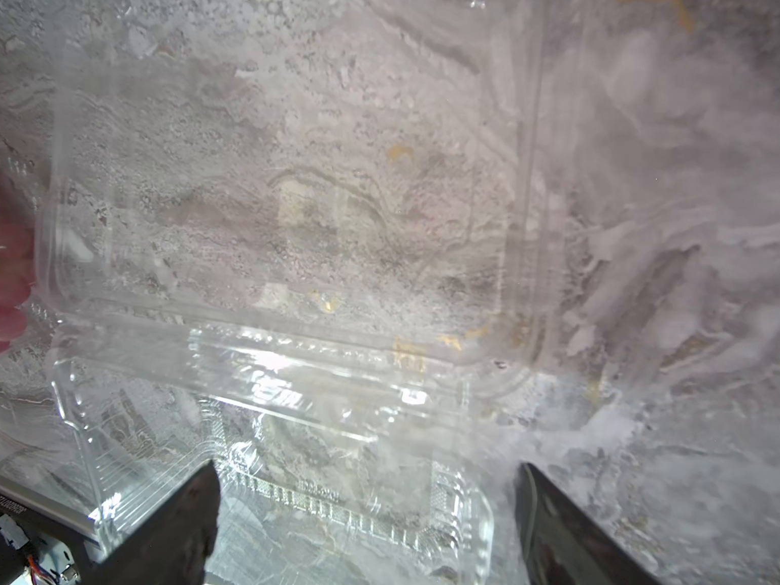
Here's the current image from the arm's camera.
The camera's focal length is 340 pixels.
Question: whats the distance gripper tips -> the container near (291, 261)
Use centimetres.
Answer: about 8.6 centimetres

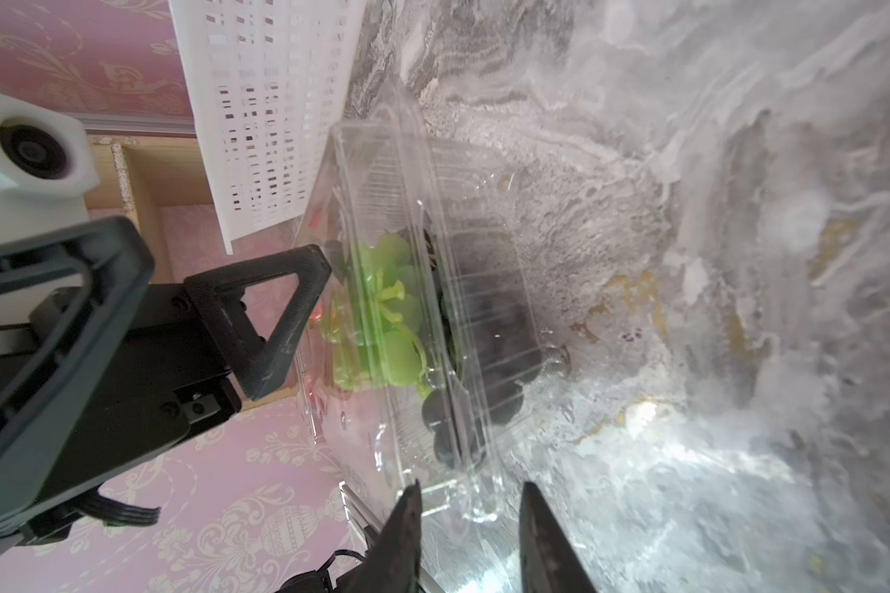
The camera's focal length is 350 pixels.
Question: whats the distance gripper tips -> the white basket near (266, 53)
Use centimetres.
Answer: about 24.9 centimetres

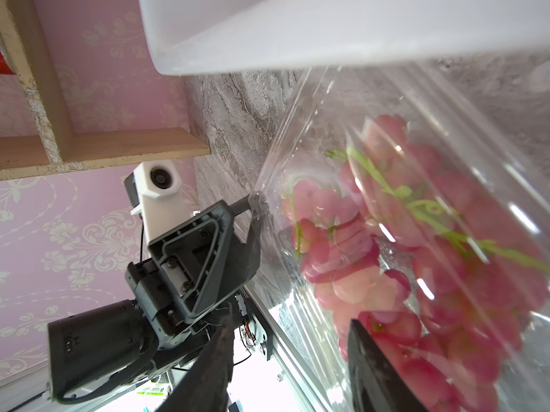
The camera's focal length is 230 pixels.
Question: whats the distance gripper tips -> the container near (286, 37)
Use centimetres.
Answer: about 9.5 centimetres

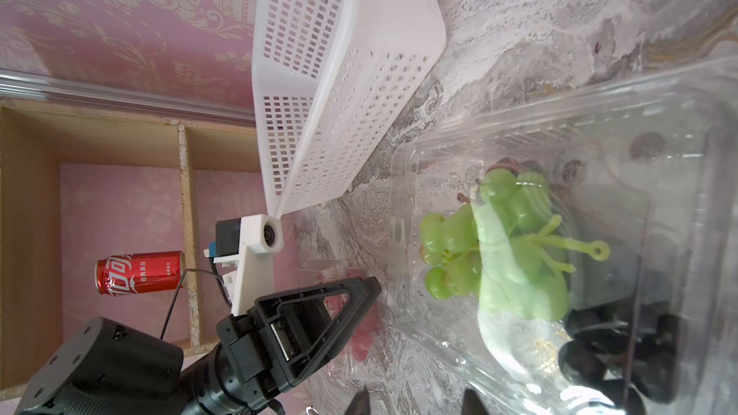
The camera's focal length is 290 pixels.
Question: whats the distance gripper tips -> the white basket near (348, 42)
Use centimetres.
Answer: about 18.5 centimetres

